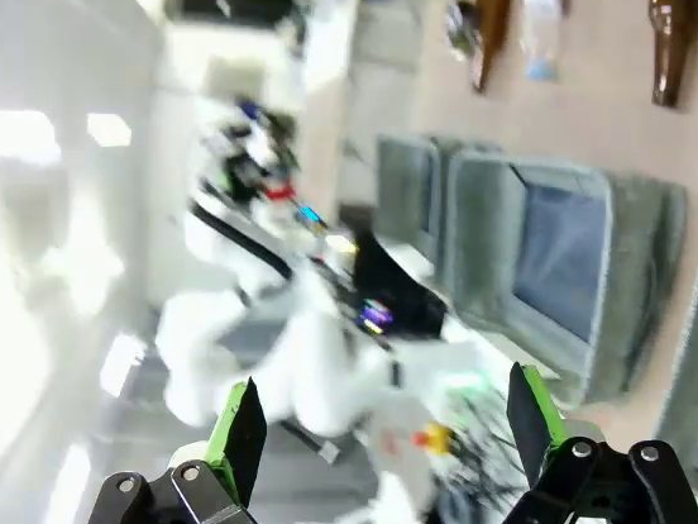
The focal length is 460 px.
Looking at this photo, what's the depth of pixel (280, 29)? Tell me briefly. Answer: Approximately 5.12 m.
farther from camera: pixel (316, 25) than pixel (354, 479)? Answer: nope
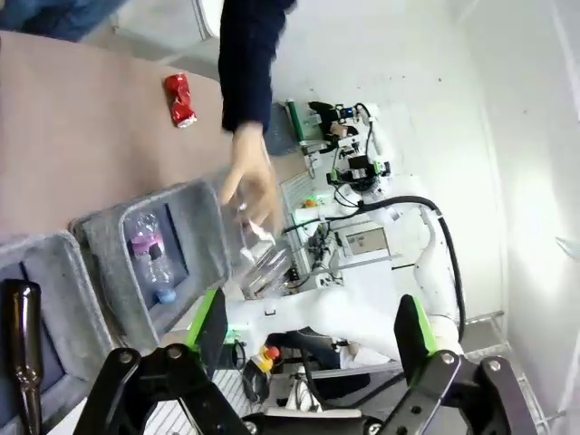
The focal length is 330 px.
Looking at this photo, what's the depth of pixel (565, 140)? Tell me briefly. Answer: Approximately 1.74 m.
farther from camera: pixel (211, 321) than pixel (175, 306)? Answer: nope
